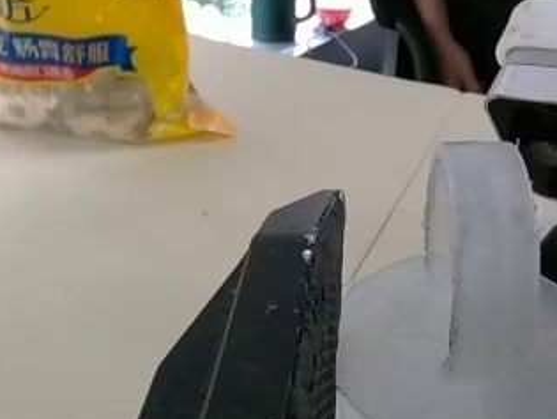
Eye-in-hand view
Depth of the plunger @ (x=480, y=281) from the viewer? 92 millimetres
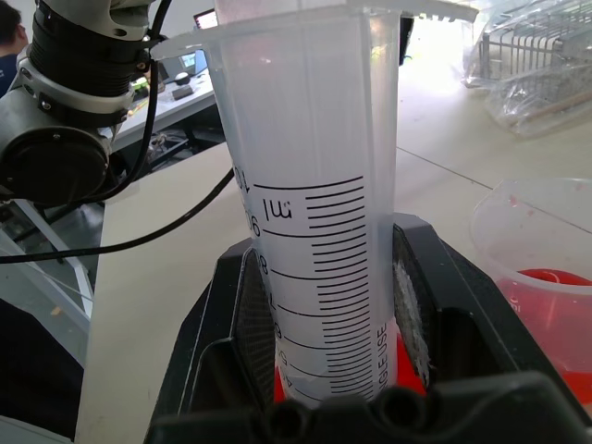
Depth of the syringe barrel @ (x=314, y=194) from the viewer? 68 millimetres
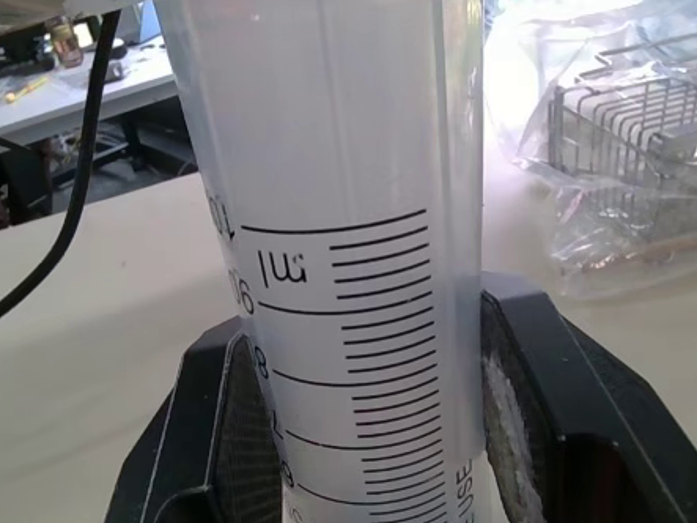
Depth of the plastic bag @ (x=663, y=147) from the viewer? 357 millimetres
